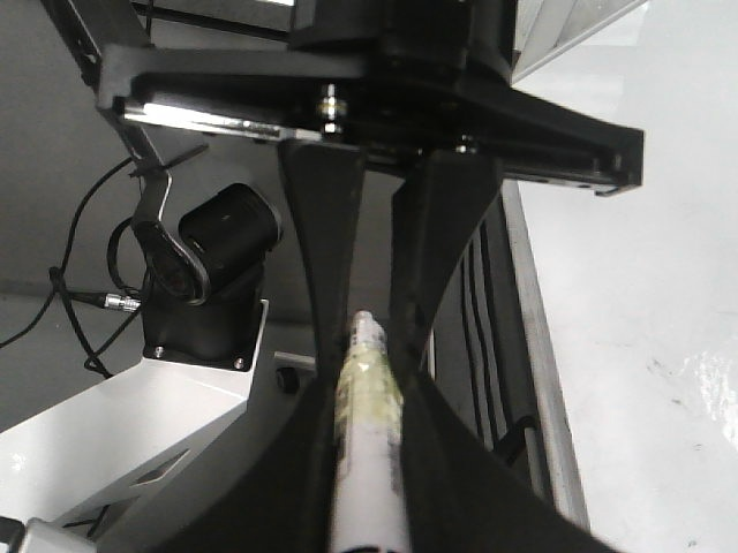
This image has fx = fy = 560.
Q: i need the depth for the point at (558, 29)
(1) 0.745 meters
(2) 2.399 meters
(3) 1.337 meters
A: (1)
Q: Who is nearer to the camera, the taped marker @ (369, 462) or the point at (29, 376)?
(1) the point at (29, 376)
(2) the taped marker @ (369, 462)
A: (2)
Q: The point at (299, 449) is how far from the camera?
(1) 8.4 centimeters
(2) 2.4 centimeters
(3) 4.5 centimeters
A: (1)
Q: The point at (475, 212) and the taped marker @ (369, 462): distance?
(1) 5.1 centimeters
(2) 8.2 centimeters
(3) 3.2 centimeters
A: (2)
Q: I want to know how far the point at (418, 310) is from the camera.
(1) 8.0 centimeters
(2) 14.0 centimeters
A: (2)
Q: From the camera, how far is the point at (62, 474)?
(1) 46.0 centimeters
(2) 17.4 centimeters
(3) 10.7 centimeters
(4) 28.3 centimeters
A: (1)
